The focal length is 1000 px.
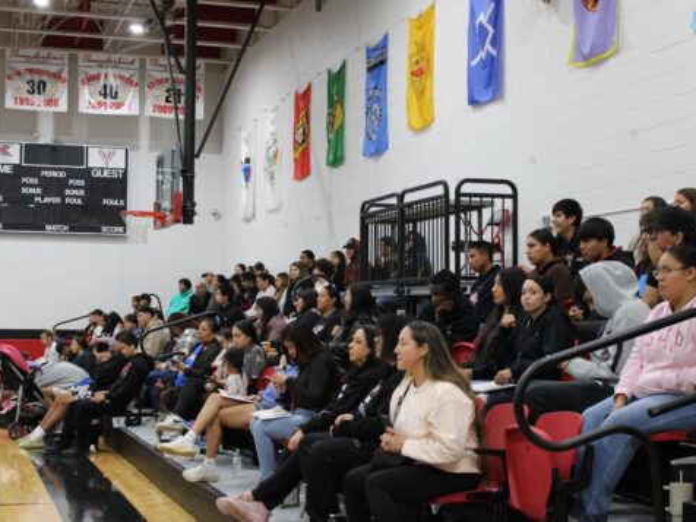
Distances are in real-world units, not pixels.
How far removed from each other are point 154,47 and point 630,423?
16093mm

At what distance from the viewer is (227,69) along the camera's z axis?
19.0 m

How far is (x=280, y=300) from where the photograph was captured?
11842mm

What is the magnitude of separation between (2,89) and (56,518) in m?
12.9

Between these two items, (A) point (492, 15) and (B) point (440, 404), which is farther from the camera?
(A) point (492, 15)

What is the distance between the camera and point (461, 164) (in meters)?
9.41

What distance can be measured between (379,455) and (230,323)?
6821 millimetres

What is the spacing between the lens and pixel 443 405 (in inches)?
162

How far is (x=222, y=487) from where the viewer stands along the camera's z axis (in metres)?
6.46

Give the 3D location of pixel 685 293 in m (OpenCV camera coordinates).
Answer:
(1.27, 0.12, 3.82)

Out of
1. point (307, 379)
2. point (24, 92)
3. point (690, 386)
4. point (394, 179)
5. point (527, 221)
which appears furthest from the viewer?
point (24, 92)

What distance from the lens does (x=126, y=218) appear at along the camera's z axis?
59.2 ft

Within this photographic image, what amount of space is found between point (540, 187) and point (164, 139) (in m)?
12.0

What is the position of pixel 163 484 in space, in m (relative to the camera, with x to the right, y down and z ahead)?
(-1.46, 1.77, 7.90)

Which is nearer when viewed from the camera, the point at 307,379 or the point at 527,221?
the point at 307,379

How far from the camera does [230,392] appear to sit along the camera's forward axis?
7.51 meters

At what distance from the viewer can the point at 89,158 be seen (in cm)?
1794

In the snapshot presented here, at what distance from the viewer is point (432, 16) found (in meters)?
9.98

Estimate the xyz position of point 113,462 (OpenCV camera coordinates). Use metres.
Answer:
(-2.24, 1.93, 9.51)

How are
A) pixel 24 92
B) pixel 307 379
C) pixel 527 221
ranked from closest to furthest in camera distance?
pixel 307 379
pixel 527 221
pixel 24 92

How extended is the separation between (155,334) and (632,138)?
7463 millimetres

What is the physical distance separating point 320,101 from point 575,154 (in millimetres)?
6304
